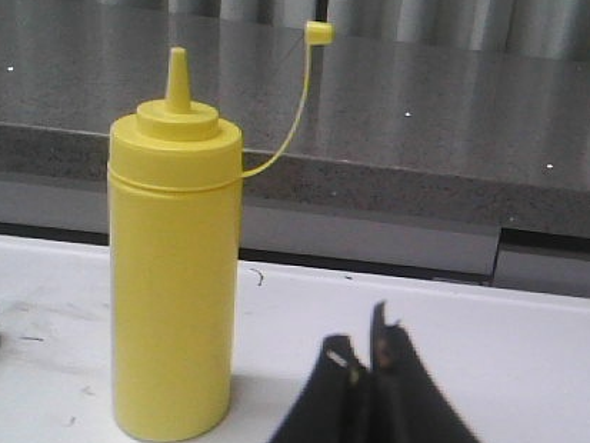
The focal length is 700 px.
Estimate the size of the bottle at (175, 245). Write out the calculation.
True span ~ 19.9 cm
Edge pixels: (175, 47), (175, 440)
Span in the image = 440 - 47 = 393 px
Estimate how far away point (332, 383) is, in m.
0.093
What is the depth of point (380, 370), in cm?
9.7
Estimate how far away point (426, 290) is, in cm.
54.8
